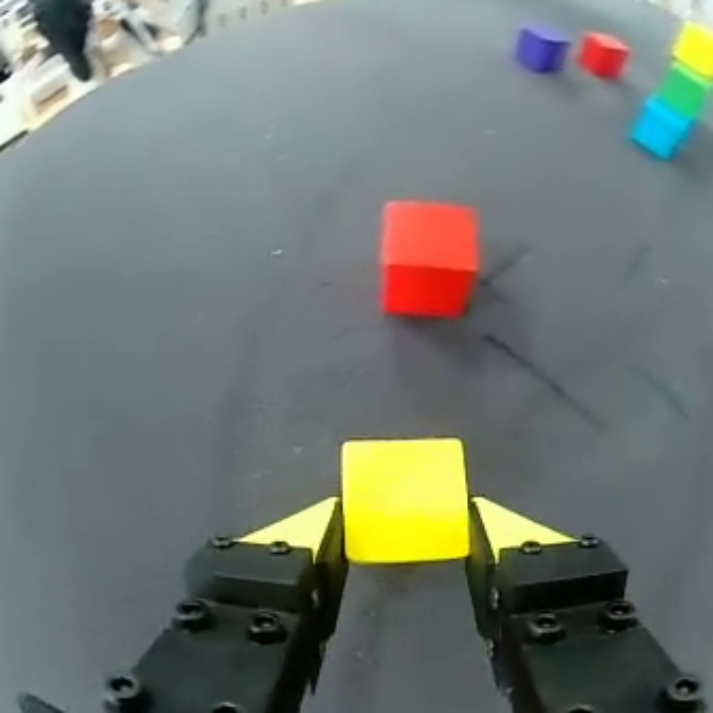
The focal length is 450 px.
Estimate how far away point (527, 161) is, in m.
0.228
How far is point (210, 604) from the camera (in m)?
0.062
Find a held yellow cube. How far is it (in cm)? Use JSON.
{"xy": [405, 500], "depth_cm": 9.9}
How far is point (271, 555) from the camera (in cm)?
7.5
